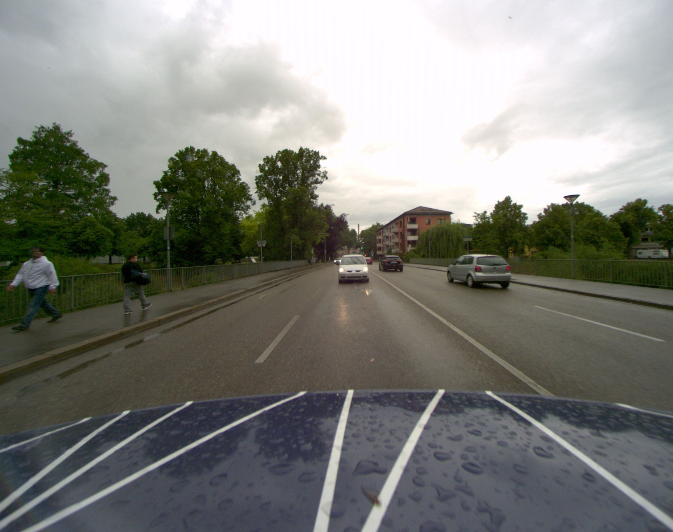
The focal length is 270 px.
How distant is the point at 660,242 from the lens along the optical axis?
5482 centimetres

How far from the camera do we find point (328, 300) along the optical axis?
387 inches

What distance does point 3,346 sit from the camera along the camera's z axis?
5456mm

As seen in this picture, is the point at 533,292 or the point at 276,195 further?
the point at 276,195

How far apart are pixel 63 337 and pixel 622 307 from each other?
1392 cm

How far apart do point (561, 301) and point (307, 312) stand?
814 centimetres

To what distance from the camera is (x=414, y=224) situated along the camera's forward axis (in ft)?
204

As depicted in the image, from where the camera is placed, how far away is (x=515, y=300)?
892 cm

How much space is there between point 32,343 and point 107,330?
1.08 meters

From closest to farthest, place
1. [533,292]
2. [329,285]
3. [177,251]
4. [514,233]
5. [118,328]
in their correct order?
[118,328] → [533,292] → [329,285] → [177,251] → [514,233]

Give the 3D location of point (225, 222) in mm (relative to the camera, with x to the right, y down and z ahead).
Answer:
(-17403, -7015, 43238)

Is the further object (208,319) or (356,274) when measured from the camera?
(356,274)

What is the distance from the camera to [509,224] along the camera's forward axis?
51558 mm

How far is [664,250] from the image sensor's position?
2484 inches

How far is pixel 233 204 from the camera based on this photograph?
46948mm

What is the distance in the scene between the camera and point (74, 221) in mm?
50794

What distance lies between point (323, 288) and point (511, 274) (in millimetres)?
7992

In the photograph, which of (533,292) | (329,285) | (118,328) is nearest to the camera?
(118,328)

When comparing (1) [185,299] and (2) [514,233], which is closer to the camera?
(1) [185,299]

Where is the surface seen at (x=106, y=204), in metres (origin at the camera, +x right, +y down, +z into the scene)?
(-49.25, -13.34, 60.04)

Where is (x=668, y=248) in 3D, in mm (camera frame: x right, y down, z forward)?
(73529, -3878, 55256)

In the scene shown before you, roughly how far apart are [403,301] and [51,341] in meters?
8.54

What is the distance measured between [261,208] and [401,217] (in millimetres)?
34857
